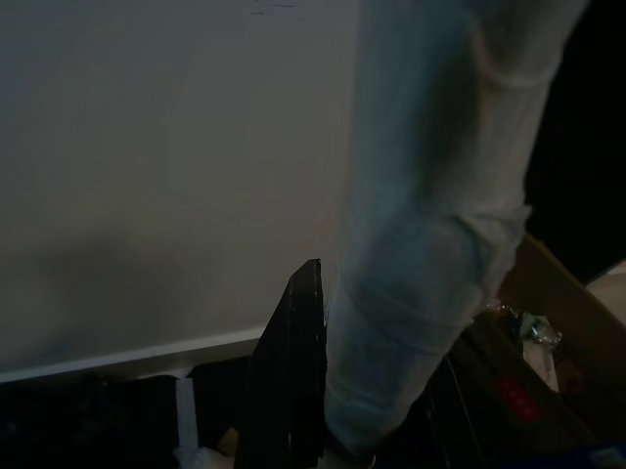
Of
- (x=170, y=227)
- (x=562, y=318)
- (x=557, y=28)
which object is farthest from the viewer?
(x=562, y=318)

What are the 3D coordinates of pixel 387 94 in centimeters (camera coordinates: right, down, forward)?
(1.2, -2.2, 6.2)

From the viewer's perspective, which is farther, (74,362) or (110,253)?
(74,362)

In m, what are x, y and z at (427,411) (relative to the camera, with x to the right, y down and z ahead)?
(0.019, 0.029, 0.066)

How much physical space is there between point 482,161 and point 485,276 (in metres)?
0.024

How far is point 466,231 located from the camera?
6.8 cm

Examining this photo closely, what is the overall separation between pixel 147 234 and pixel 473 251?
0.399 metres

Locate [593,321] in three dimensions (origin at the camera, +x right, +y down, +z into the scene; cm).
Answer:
(60.8, 18.2, 85.4)

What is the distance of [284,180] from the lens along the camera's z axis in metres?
0.406

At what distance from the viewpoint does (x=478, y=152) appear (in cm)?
6.3

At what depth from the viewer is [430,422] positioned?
0.064 metres

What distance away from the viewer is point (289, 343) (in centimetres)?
6.9

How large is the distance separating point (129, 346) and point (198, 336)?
0.102 meters

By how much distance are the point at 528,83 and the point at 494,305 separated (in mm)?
969

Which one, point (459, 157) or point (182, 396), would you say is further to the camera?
point (182, 396)

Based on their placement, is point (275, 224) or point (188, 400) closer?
point (275, 224)

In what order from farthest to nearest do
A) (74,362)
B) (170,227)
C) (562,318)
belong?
(562,318), (74,362), (170,227)

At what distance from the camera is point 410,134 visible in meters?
0.064

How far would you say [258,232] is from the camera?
0.464 m

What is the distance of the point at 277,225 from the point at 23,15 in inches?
11.35

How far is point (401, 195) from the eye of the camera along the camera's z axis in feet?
0.224

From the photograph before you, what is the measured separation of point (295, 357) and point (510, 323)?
36.18 inches

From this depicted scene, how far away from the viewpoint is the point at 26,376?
1.852 ft
